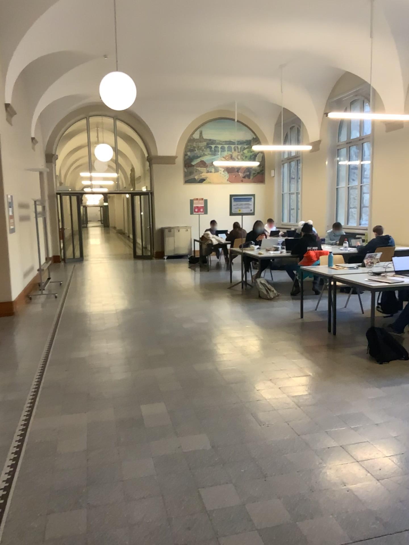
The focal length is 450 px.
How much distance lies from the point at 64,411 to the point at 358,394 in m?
2.36

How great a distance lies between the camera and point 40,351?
192 inches

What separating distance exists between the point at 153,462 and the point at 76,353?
2302 mm

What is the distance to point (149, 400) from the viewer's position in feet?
12.1

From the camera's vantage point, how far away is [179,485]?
99.9 inches

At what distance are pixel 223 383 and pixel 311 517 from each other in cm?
180

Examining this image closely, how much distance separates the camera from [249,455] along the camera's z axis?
2822 millimetres

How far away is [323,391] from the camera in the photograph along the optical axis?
3.79 m

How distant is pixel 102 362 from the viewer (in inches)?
180

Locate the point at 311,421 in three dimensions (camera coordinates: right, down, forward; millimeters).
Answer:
(771, 1114, 3266)

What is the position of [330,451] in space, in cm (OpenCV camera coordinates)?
(80, 116, 286)

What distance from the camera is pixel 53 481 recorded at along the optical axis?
8.55 feet

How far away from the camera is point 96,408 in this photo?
3.54 meters

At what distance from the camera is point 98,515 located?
2307 mm

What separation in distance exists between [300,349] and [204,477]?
2.52 metres

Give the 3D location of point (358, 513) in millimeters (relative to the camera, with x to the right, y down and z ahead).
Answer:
(780, 1248, 2299)
